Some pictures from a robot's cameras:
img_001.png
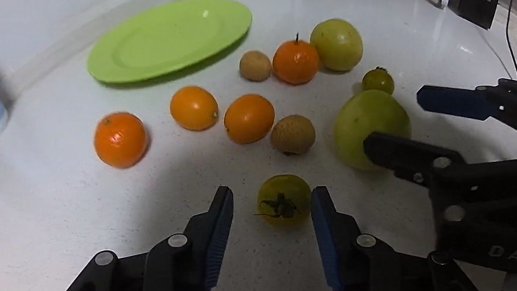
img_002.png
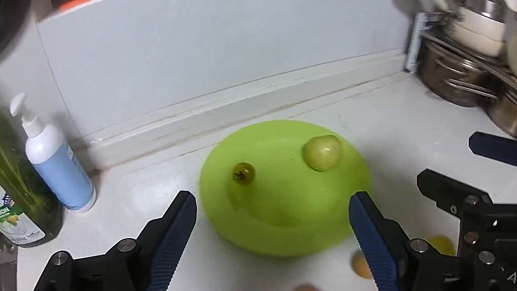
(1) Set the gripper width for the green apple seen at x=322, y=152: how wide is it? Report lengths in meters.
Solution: 0.054 m
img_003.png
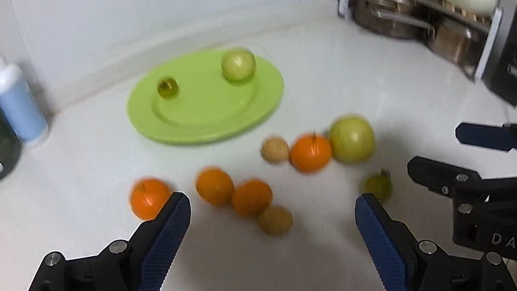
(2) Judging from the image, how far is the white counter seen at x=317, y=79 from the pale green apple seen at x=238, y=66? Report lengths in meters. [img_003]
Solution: 0.127 m
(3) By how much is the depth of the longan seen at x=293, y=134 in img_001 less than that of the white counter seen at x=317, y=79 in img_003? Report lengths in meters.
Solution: 0.231 m
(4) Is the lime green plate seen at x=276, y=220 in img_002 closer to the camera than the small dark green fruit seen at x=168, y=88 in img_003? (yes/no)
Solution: Yes
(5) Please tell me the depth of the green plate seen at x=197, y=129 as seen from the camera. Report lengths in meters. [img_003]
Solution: 0.288 m
